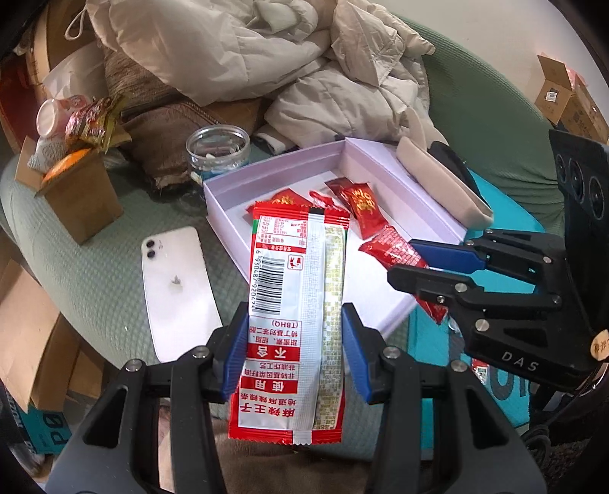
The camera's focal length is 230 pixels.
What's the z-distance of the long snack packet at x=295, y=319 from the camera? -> about 4.3 inches
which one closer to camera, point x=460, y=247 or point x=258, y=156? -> point x=460, y=247
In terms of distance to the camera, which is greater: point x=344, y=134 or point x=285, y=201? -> point x=344, y=134
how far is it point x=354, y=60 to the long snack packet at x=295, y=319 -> about 16.5 inches
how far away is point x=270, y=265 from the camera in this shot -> about 4.7 inches
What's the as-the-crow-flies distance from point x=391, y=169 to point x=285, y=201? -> about 6.2 inches
